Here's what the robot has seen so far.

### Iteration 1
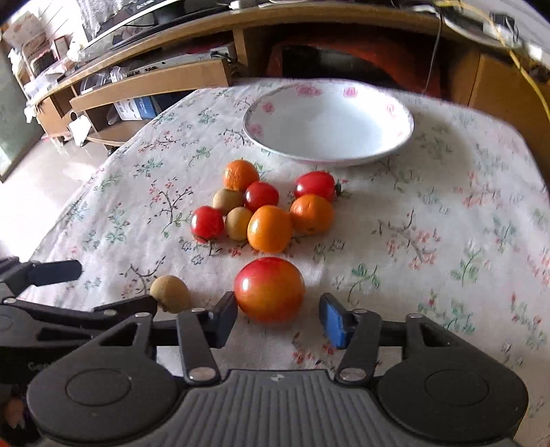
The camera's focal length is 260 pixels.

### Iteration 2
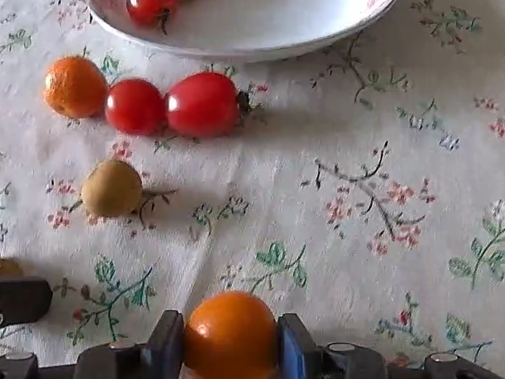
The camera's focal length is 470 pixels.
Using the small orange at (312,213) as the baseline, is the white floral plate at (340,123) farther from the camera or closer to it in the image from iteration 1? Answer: Farther
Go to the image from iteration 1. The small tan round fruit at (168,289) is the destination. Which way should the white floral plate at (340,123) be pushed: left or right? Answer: Left
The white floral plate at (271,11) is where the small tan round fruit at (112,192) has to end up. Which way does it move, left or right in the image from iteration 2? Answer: Right
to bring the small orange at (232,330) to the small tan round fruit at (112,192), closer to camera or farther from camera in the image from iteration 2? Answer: Farther
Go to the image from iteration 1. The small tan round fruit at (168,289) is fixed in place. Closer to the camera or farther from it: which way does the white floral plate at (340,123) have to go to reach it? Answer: Closer
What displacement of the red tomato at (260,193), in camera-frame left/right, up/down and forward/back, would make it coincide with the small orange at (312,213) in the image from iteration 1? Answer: Right by 38 mm / down by 19 mm / back by 27 mm
